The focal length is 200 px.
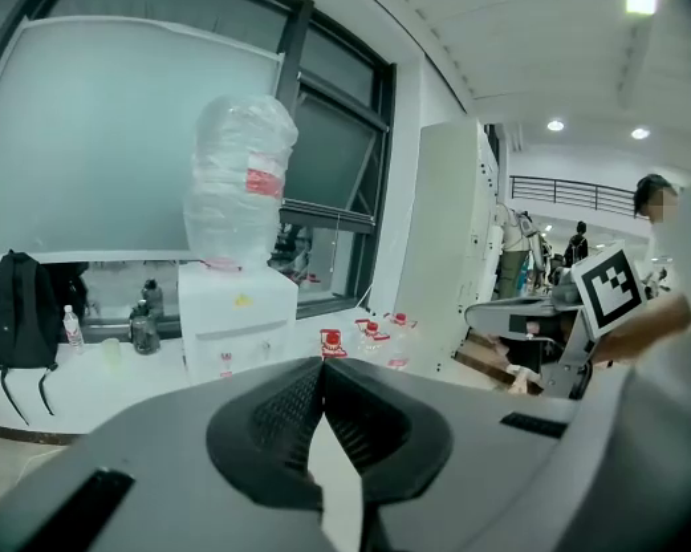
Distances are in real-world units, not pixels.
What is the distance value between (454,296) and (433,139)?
108.1cm

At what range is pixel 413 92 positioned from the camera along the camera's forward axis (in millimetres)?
1222

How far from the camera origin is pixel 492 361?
1.610 meters

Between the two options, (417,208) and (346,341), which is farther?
(417,208)

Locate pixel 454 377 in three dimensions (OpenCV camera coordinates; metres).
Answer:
(0.907, 0.845, 1.518)

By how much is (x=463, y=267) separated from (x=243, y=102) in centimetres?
131.9

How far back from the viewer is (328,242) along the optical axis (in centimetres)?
153.8

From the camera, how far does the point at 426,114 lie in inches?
50.33

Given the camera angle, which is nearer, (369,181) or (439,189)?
(439,189)

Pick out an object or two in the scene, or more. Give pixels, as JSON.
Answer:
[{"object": "black backpack", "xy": [24, 307]}, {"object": "wrapped clear bottle", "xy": [242, 179]}]

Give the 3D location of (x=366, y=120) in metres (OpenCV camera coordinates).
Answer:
(0.189, -1.156, 1.250)

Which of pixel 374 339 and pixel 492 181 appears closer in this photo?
pixel 374 339

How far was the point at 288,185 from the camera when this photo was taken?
42.88 inches

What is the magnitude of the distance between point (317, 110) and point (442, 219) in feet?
3.583

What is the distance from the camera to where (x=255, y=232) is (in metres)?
0.447

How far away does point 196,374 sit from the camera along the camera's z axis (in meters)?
0.396

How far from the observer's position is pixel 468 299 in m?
1.464

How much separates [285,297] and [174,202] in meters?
0.769
